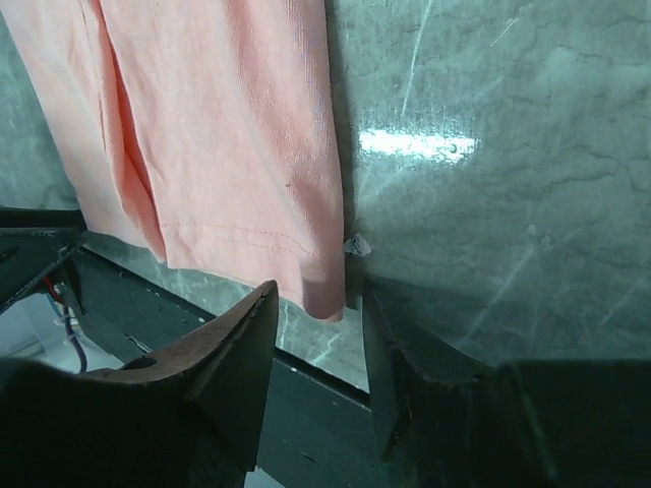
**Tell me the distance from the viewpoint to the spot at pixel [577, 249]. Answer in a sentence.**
I'd estimate 9.9cm.

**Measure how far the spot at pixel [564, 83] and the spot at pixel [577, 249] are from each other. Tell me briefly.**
Just about 4.0cm.

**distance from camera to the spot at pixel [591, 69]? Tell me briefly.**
Somewhere near 8.3cm.

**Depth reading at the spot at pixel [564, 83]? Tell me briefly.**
Close to 8.7cm.

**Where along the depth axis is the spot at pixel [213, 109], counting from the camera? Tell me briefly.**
About 16.2cm.

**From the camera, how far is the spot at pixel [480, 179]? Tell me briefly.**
10.7cm.

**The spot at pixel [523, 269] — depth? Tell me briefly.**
Maybe 11.0cm.

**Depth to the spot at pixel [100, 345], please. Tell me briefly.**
Roughly 42.2cm from the viewpoint.

